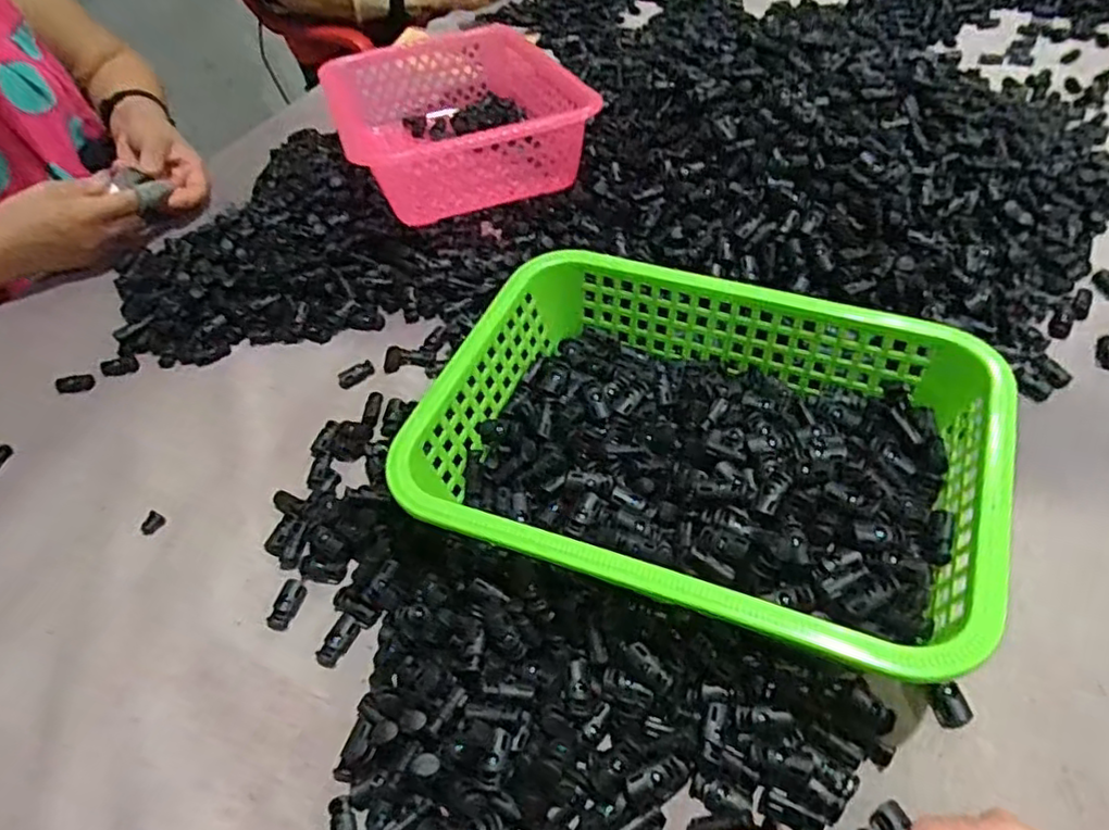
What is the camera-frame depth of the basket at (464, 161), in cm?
67.5
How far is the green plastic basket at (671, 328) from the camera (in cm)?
40.4
